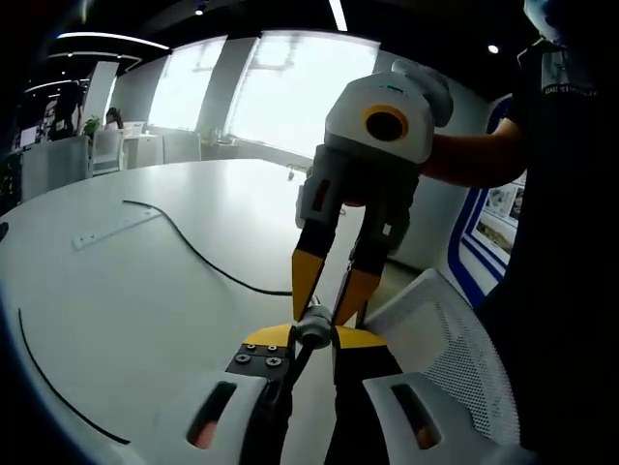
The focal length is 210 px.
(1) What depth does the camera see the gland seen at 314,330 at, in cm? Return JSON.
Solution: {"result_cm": 11.0}
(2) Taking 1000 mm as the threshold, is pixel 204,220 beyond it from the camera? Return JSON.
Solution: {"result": false}
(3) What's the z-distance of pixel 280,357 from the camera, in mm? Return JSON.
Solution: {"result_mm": 75}
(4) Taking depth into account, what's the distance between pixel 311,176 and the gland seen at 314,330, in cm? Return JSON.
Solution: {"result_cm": 10.7}
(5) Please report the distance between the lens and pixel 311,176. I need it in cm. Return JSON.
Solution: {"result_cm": 15.0}
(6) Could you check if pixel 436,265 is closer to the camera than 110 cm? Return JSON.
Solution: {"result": false}
